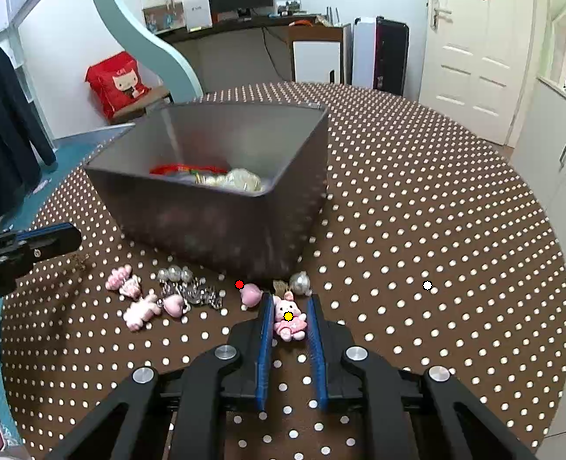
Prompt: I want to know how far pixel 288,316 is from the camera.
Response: 131 millimetres

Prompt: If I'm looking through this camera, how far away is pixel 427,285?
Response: 140 millimetres

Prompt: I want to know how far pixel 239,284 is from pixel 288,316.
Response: 38 millimetres

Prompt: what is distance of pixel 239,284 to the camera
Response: 154 millimetres

